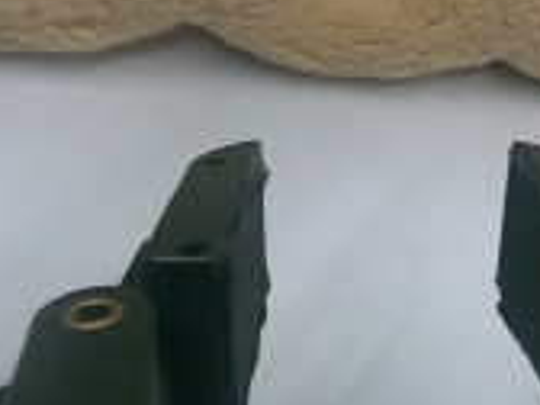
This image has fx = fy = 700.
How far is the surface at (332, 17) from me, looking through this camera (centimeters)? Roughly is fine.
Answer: Around 19 cm.
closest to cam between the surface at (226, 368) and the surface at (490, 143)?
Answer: I'd say the surface at (226, 368).
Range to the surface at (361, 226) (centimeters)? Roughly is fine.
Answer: Looks like 17 cm.
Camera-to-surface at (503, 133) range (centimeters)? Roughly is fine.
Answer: It's roughly 20 cm from the lens.
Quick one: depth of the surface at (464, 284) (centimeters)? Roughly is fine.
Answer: 17 cm or so.
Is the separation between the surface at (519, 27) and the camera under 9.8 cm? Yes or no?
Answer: no
